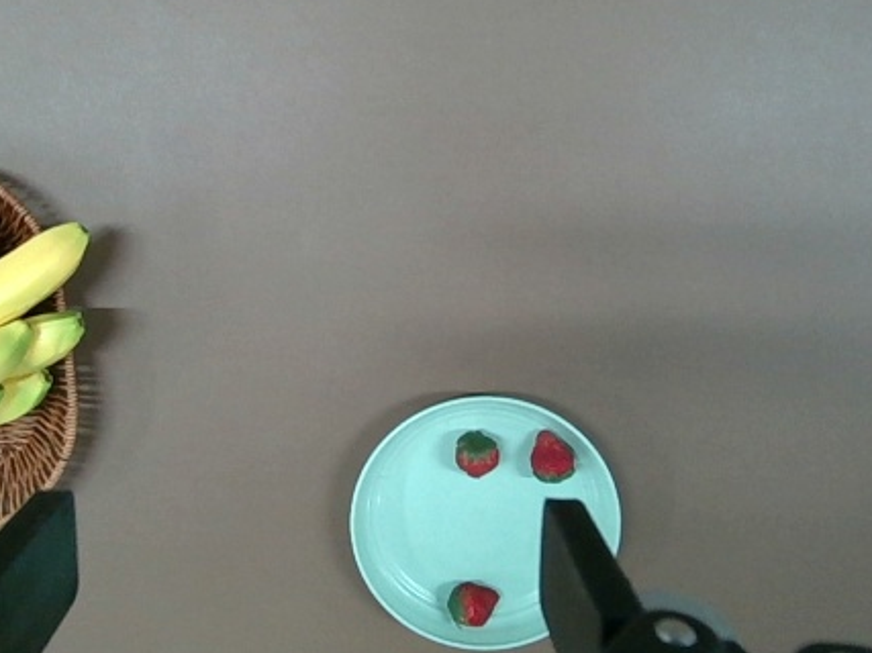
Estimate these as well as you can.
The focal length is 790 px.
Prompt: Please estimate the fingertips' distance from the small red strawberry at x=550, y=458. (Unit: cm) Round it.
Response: 45 centimetres.

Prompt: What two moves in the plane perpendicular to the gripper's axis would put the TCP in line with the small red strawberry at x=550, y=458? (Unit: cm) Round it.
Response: 15 centimetres to the right, then 13 centimetres down.

